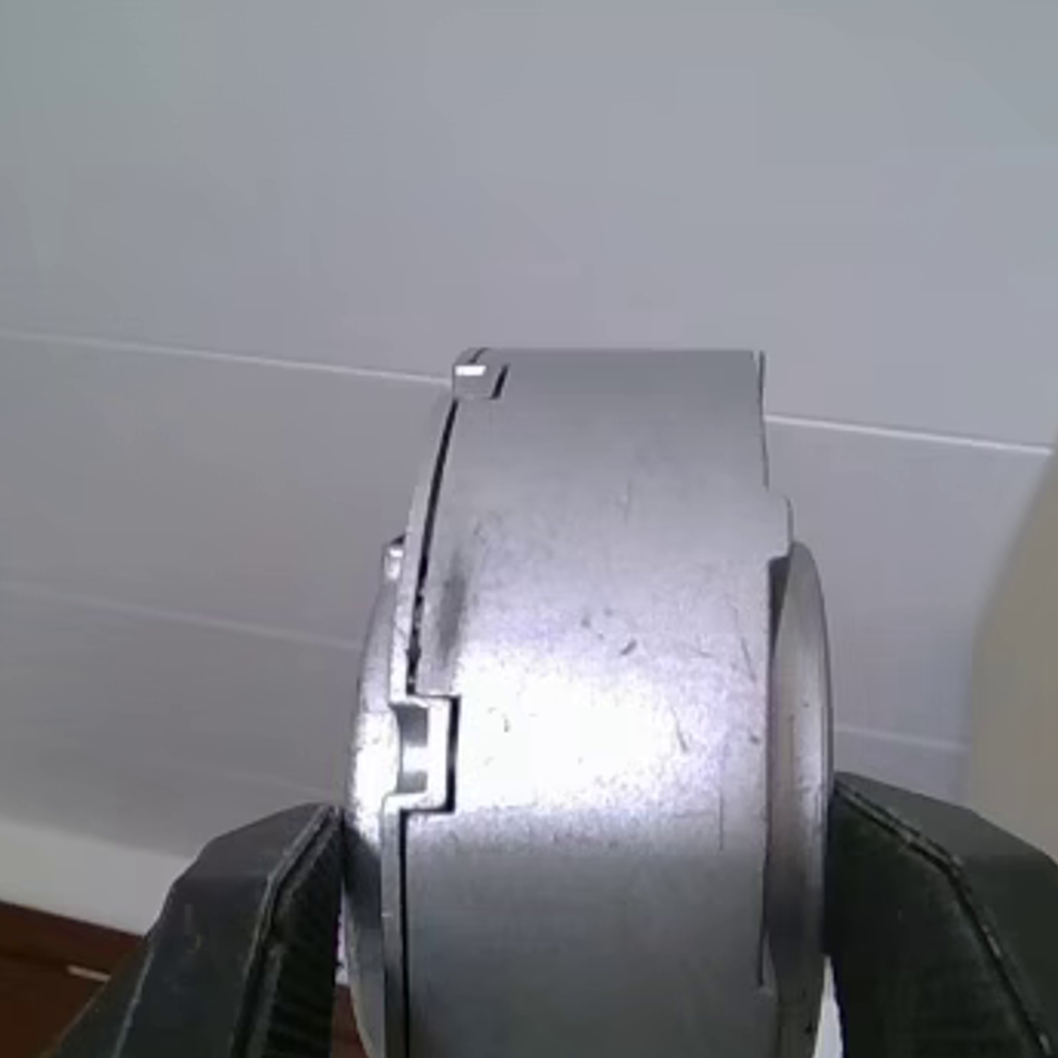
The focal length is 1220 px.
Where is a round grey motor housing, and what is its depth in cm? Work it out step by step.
Position in the image: (585, 865)
Endpoints: (345, 826), (821, 841)
Apparent size = sqrt((821 - 345)^2 + (841 - 826)^2) = 476 px
Actual size ≈ 3.7 cm
Depth = focal length * actual size / apparent size = 1220 * 3.7 / 476 = 9.5 cm
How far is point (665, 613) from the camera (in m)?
0.10
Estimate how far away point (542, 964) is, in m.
0.09
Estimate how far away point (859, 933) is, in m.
0.09
